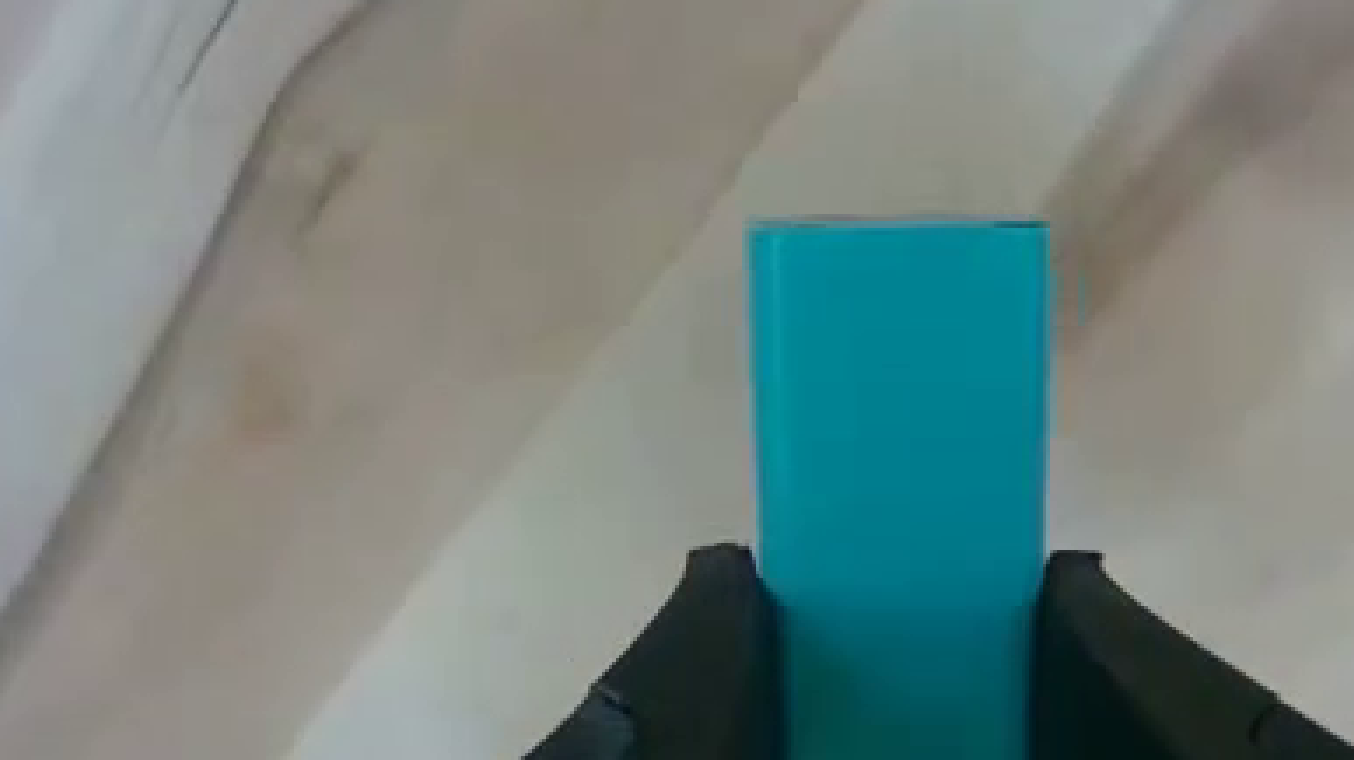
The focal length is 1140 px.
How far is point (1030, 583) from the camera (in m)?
0.096
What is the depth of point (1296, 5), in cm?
15.6
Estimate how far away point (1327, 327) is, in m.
0.168
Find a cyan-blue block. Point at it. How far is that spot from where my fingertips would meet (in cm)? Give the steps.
Where the fingertips would meet: pixel (913, 604), depth ≈ 11.0 cm
Cyan-blue block: pixel (904, 348), depth ≈ 9.2 cm
Ahead = object depth − fingertip depth = 9.2 − 11.0 = -1.8 cm
Right of the fingertips ≈ -0.2 cm
Down from the fingertips ≈ -2.4 cm
Total distance = √(ahead² + right² + down²) = √((-1.8)² + (-0.2)² + (-2.4)²) = 3.0 cm
